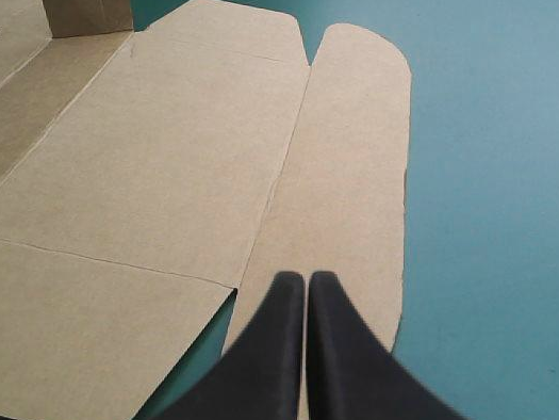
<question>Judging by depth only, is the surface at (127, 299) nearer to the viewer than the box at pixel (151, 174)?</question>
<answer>Yes.</answer>
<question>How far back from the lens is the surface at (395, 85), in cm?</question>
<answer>48.5cm.</answer>
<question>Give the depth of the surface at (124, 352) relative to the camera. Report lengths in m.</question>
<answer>0.298m.</answer>
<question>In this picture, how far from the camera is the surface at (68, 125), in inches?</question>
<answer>17.4in.</answer>
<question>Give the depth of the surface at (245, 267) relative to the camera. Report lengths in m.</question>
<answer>0.338m.</answer>
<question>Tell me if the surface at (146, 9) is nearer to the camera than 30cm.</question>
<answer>No.</answer>
